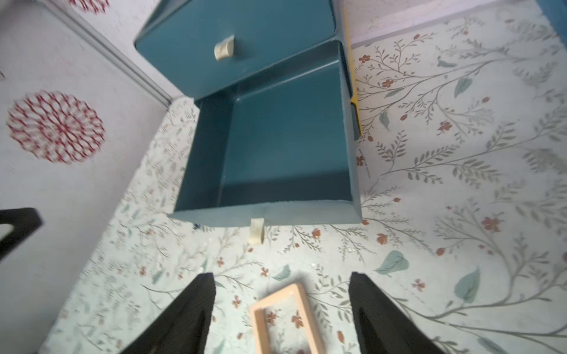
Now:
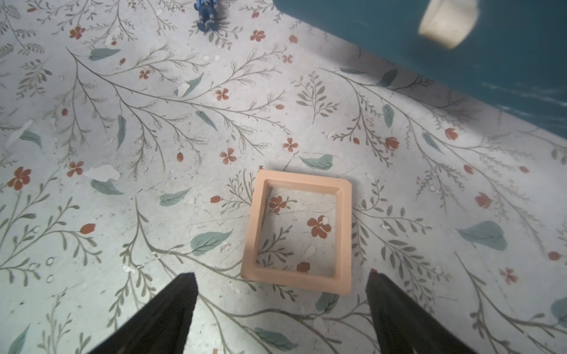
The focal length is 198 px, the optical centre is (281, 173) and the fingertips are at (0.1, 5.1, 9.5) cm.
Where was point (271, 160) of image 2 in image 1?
[258, 289]
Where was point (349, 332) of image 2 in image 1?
out of view
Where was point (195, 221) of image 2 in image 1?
out of view
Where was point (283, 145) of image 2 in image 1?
[261, 274]
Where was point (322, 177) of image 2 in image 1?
[287, 286]
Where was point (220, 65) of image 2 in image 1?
[213, 243]
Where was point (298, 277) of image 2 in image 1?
out of view
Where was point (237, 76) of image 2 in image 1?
[223, 245]
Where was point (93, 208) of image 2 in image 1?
out of view
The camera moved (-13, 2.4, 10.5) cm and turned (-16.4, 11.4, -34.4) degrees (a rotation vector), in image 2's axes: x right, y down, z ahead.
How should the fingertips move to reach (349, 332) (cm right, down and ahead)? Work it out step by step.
In image 1: out of view, so can't triangulate
Estimated depth ~ 13.4 cm
Right of the camera ~ 4.6 cm
Down from the camera ~ 10.0 cm
Offset = (right, down, depth) - fingertips = (4.6, 10.0, 13.4) - (0.1, 5.1, 9.5) = (4.5, 4.9, 3.9) cm
Would closing now pinch that exact spot? no
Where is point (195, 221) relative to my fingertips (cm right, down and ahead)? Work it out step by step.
In image 1: out of view, so can't triangulate
Estimated depth ~ 16.0 cm
Right of the camera ~ -6.9 cm
Down from the camera ~ 3.6 cm
Offset = (right, down, depth) - fingertips = (-6.9, 3.6, 16.0) - (0.1, 5.1, 9.5) = (-7.0, -1.5, 6.5) cm
Would closing now pinch that exact spot? no
